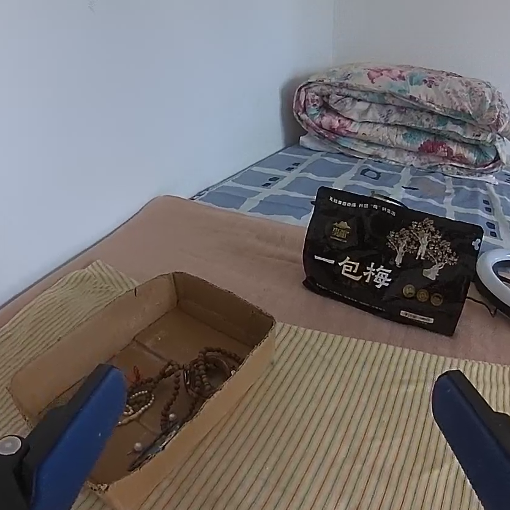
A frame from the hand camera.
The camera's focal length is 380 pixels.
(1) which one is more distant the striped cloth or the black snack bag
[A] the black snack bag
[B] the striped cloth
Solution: [A]
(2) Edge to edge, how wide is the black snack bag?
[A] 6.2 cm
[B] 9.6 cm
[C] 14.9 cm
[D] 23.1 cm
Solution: [C]
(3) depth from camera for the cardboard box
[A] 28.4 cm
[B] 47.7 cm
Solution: [B]
